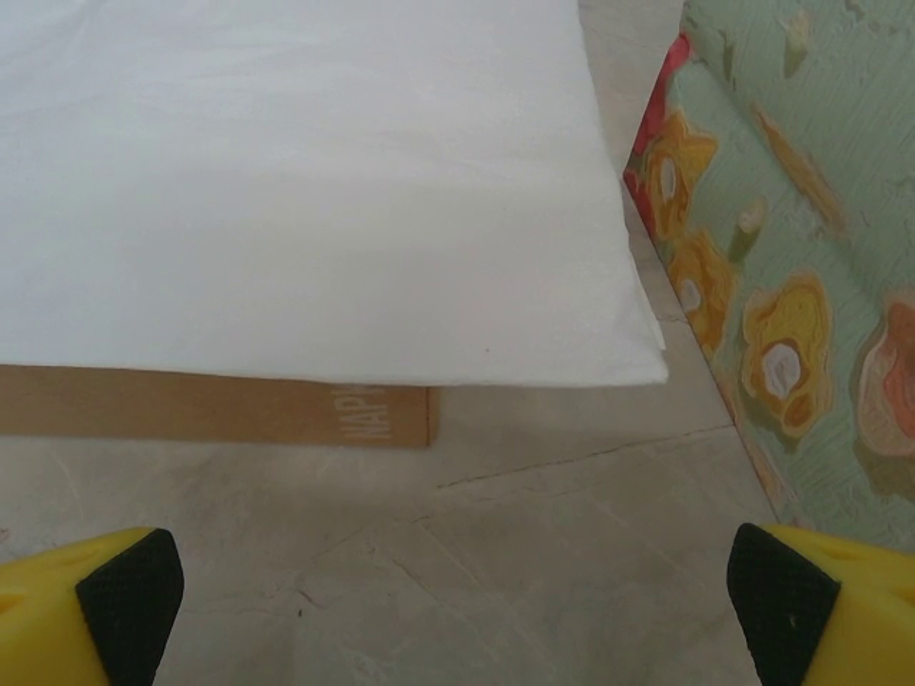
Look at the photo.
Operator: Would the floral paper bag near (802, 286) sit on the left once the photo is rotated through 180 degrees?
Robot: Yes
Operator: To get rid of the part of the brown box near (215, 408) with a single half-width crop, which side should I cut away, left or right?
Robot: Left
